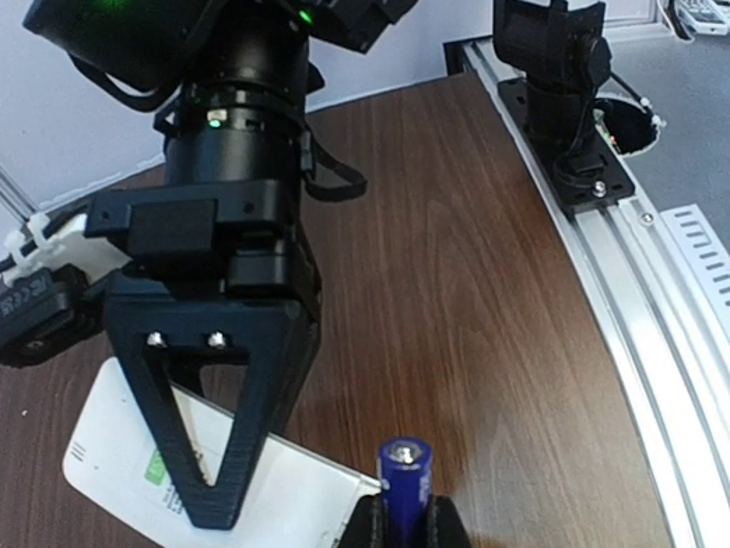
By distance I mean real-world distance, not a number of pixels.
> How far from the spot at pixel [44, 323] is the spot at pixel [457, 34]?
around 55.8 cm
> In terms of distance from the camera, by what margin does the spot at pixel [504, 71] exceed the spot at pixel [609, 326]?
around 20.0 cm
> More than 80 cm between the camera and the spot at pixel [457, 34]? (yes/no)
no
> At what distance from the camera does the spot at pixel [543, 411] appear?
around 27.7 cm
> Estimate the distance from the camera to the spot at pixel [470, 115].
around 46.4 cm
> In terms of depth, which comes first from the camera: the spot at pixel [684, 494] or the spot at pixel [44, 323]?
the spot at pixel [44, 323]
